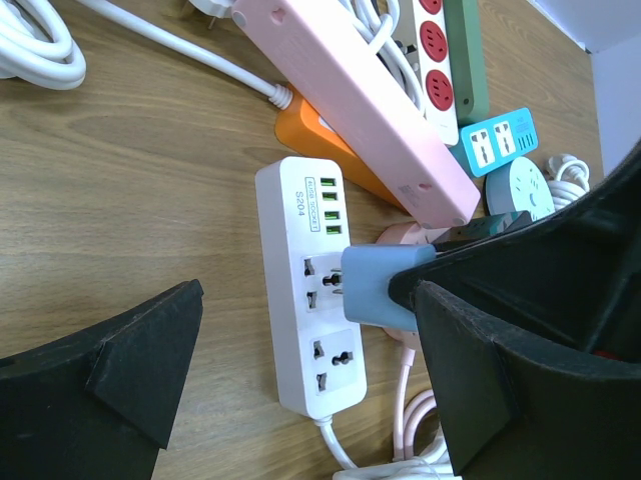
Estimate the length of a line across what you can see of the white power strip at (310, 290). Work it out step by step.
True size ≈ 15.6 cm
Endpoints: (295, 157), (325, 416)
Apparent size = sqrt((325 - 295)^2 + (416 - 157)^2) = 261 px
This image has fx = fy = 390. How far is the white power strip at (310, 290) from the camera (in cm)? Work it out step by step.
Distance from the camera = focal length * true size / apparent size = 390 * 15.6 / 261 = 23.3 cm
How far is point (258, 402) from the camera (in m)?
0.239
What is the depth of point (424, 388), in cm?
33.3
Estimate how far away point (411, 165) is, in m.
0.249
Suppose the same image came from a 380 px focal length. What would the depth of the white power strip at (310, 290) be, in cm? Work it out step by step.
Distance from the camera = focal length * true size / apparent size = 380 * 15.6 / 261 = 22.7 cm
